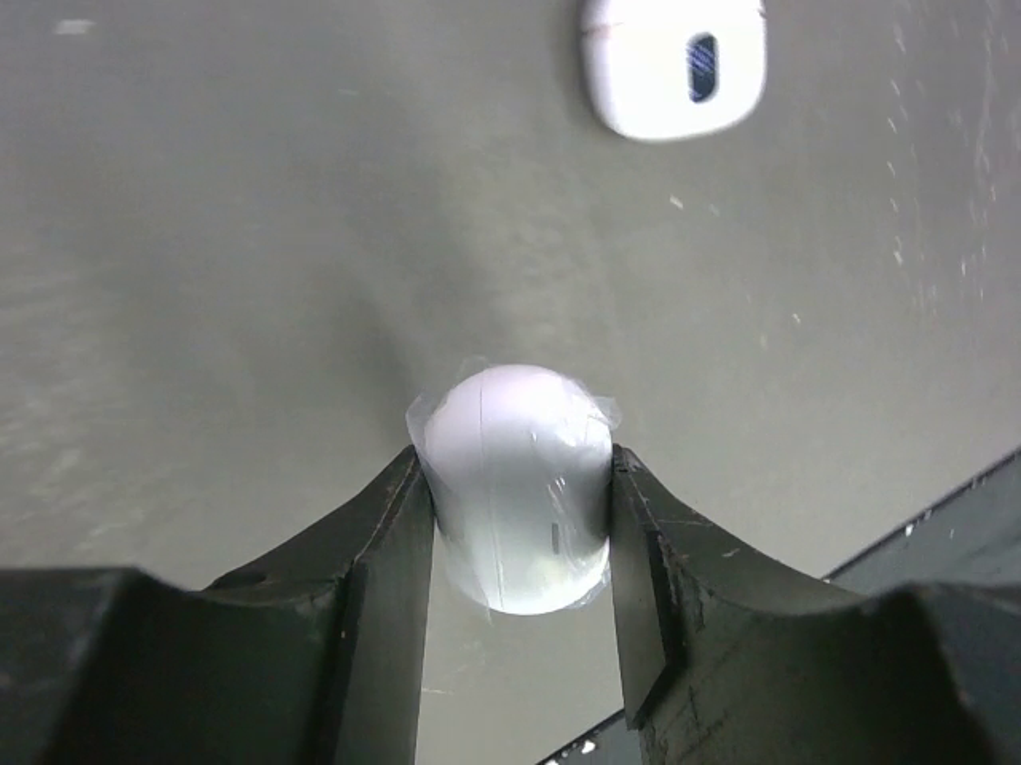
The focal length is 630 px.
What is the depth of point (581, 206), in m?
0.196
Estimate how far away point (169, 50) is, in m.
0.146
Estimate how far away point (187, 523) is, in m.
0.177
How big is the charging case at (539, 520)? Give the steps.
Actual size ≈ 5.8 cm
Opposite edges: (498, 366), (563, 607)
Apparent size = √((563 − 498)² + (607 − 366)²) = 250 px
